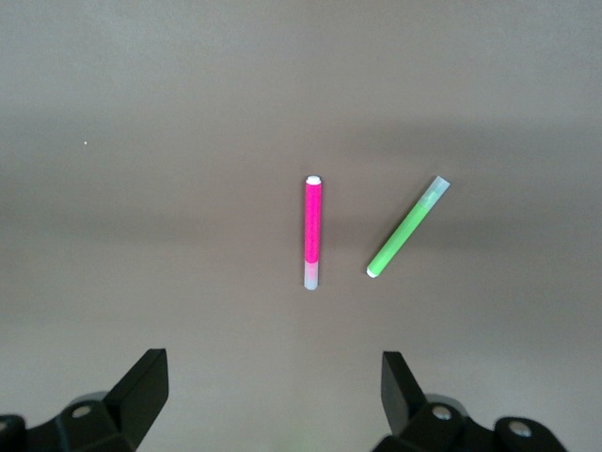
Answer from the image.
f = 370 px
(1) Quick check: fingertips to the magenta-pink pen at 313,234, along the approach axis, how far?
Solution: 233 mm forward.
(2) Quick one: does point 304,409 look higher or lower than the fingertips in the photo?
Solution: In the photo, point 304,409 appears lower than the fingertips.
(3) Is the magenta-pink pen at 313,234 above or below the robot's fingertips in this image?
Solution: In the image, the magenta-pink pen at 313,234 is above the robot's fingertips.
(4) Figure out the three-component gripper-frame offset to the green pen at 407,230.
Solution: Estimate: 124 mm right, 30 mm up and 229 mm forward.
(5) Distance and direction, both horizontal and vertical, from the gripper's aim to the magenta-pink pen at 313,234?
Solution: 24 mm right and 26 mm up to line up with the magenta-pink pen at 313,234.
